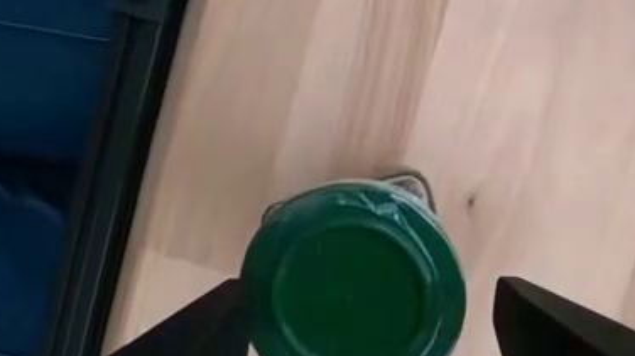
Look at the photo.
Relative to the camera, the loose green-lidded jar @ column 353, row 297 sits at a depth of 99 millimeters.
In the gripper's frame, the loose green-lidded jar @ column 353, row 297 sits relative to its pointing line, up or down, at 6 millimeters up.
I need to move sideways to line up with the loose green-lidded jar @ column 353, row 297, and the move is 6 millimeters left.
